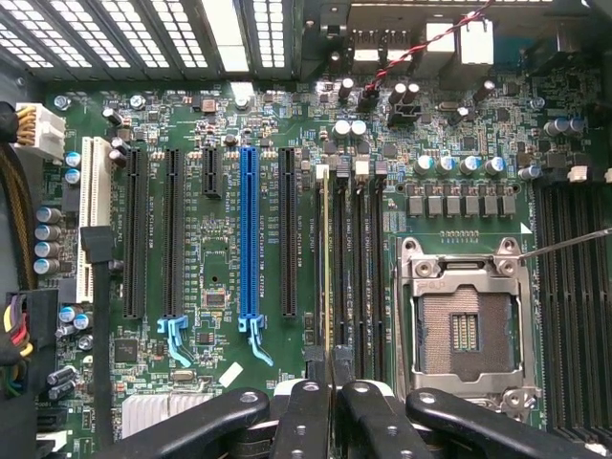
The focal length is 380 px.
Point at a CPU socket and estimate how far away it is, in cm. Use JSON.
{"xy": [464, 305], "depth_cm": 20.4}
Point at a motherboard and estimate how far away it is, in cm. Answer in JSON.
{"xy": [288, 219], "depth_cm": 20.5}
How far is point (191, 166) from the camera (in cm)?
20.9
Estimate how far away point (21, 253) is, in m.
0.195
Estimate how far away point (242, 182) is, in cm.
20.1
